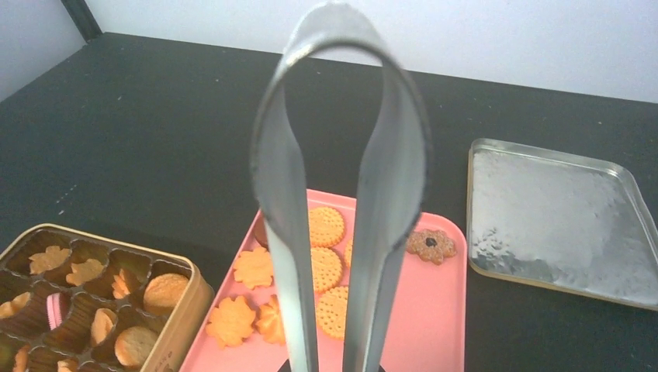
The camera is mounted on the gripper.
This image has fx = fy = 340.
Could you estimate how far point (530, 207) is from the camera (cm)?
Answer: 37.0 cm
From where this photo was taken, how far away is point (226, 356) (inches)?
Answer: 11.2 in
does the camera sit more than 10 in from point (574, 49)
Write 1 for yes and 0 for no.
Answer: 1
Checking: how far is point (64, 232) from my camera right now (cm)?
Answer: 31.7 cm
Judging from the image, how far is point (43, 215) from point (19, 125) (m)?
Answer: 0.216 m
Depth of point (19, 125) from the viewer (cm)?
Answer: 50.6 cm
